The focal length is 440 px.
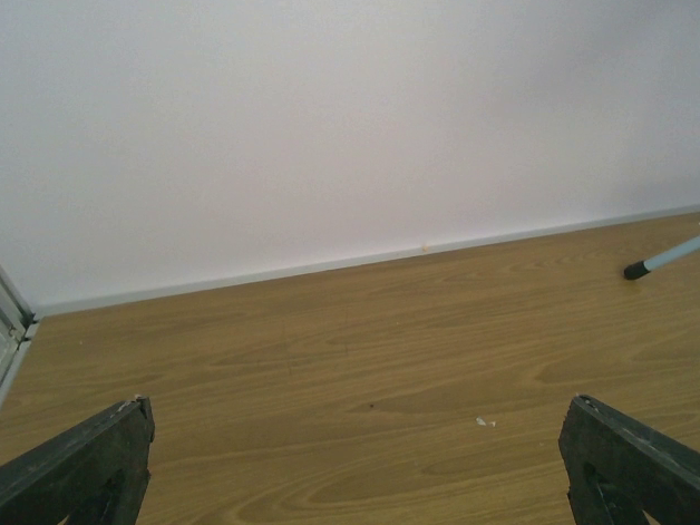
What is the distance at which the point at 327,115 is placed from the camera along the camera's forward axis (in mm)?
499

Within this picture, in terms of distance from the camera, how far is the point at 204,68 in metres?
0.441

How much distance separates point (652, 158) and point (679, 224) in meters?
0.107

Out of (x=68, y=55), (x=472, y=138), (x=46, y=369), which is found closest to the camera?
(x=68, y=55)

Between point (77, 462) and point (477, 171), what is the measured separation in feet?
1.912

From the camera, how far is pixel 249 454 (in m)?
0.385

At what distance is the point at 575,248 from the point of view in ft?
2.002

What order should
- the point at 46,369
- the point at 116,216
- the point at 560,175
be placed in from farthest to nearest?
the point at 560,175 > the point at 116,216 > the point at 46,369

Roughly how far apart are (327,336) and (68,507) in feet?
1.404

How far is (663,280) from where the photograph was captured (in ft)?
1.806

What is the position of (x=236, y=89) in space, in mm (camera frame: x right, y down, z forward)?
(-119, -182, 460)

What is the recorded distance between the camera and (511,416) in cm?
40.8

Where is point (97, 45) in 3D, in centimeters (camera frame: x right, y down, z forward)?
(-23.6, -20.4, 40.8)

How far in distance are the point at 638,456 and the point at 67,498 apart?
0.299ft

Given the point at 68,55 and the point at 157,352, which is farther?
the point at 157,352

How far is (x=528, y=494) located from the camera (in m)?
0.351

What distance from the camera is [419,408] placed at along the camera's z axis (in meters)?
0.417

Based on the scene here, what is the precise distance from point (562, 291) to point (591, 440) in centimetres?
50.8

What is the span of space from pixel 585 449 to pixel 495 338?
41.9 cm

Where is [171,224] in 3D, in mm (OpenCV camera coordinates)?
(-220, -46, 536)

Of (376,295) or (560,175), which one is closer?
(376,295)

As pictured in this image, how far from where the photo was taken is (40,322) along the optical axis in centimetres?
52.2

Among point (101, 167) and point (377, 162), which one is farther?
point (377, 162)
